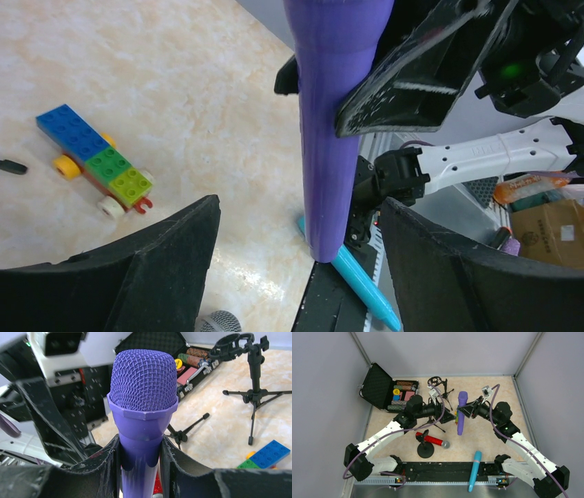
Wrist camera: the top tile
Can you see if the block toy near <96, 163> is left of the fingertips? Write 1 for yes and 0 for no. 1
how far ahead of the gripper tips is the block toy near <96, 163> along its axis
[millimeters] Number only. 123
